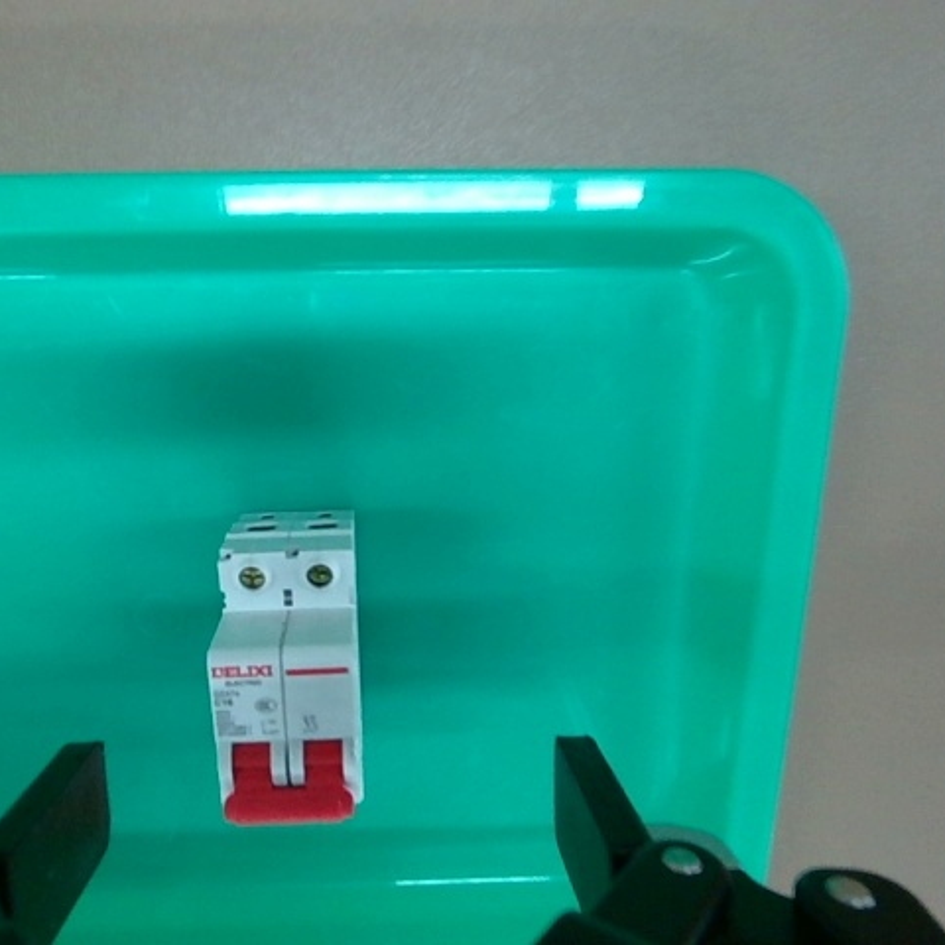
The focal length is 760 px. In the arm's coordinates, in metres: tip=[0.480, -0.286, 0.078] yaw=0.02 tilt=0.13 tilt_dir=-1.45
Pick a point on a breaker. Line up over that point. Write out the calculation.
Breaker: at (290, 648)
Where the gripper would land: (334, 700)
Gap right in the picture ≈ -0.011 m
Gap up in the picture ≈ 0.012 m
Picture right, in the arm's axes = (cos(yaw), sin(yaw)) = (cos(0.02), sin(0.02)) = (1.000, 0.020)
Picture up, in the arm's axes = (-sin(yaw), cos(yaw)) = (-0.020, 1.000)
Move = gap right × picture right + gap up × picture up = -0.011 × (1.000, 0.020) + 0.012 × (-0.020, 1.000) = (-0.011, 0.012) m
Target = tip + move = (0.480, -0.286) + (-0.011, 0.012) = (0.469, -0.274) m
Length of the move = √((-0.011)² + 0.012²) = 0.016 m
Lined up before moving (within 0.02 m)? 0.016 < 0.02, so yes
